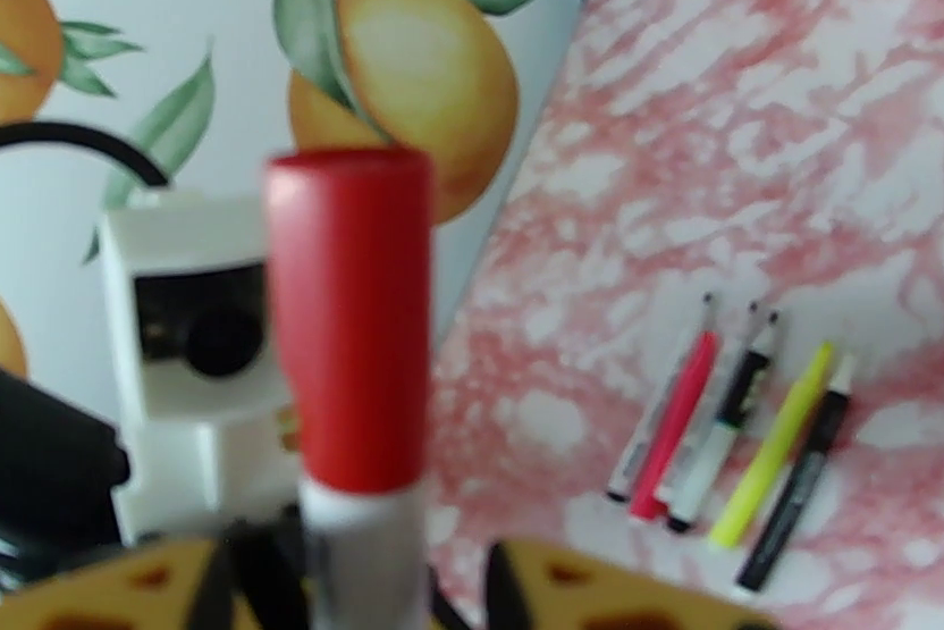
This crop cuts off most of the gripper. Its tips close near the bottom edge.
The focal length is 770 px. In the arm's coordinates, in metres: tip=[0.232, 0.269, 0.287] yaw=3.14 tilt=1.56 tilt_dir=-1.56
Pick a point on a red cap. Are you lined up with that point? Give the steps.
Red cap: at (351, 215)
Spot straight below the gripper: (376, 584)
Offset right in the picture ≈ 0.042 m (as if seen from straight overhead; perspective puts the point's pixel left of the landing spot)
Offset up in the picture ≈ 0.006 m
Picture right, in the arm's axes = (cos(yaw), sin(yaw)) = (cos(3.14), sin(3.14)) = (-1.000, 0.002)
Picture up, in the arm's axes = (-sin(yaw), cos(yaw)) = (-0.002, -1.000)
Move = offset right × picture right + offset up × picture up = 0.042 × (-1.000, 0.002) + 0.006 × (-0.002, -1.000) = (-0.042, -0.006) m
Goal = tip + move = (0.232, 0.269) + (-0.042, -0.006) = (0.190, 0.263) m
Length of the move = √((-0.042)² + (-0.006)²) = 0.042 m
Lined up (within 0.02 m)? 0.042 ≥ 0.02, so no
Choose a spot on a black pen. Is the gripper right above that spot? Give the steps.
Black pen: at (809, 465)
Spot straight below the gripper: (376, 584)
Offset right in the picture ≈ -0.017 m (as if seen from straight overhead; perspective puts the point's pixel right of the landing spot)
Offset up in the picture ≈ 0.146 m
Picture right, in the arm's axes = (cos(yaw), sin(yaw)) = (cos(3.14), sin(3.14)) = (-1.000, 0.002)
Picture up, in the arm's axes = (-sin(yaw), cos(yaw)) = (-0.002, -1.000)
Move = offset right × picture right + offset up × picture up = -0.017 × (-1.000, 0.002) + 0.146 × (-0.002, -1.000) = (0.017, -0.146) m
Goal = tip + move = (0.232, 0.269) + (0.017, -0.146) = (0.249, 0.123) m
Length of the move = √(0.017² + (-0.146)²) = 0.147 m
Lined up (within 0.02 m)? 0.147 ≥ 0.02, so no
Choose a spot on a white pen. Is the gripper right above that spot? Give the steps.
White pen: at (734, 413)
Spot straight below the gripper: (376, 584)
Offset right in the picture ≈ -0.039 m (as if seen from straight overhead; perspective puts the point's pixel right of the landing spot)
Offset up in the picture ≈ 0.207 m
Picture right, in the arm's axes = (cos(yaw), sin(yaw)) = (cos(3.14), sin(3.14)) = (-1.000, 0.002)
Picture up, in the arm's axes = (-sin(yaw), cos(yaw)) = (-0.002, -1.000)
Move = offset right × picture right + offset up × picture up = -0.039 × (-1.000, 0.002) + 0.207 × (-0.002, -1.000) = (0.039, -0.207) m
Goal = tip + move = (0.232, 0.269) + (0.039, -0.207) = (0.271, 0.062) m
Length of the move = √(0.039² + (-0.207)²) = 0.211 m
Lined up (within 0.02 m)? 0.211 ≥ 0.02, so no
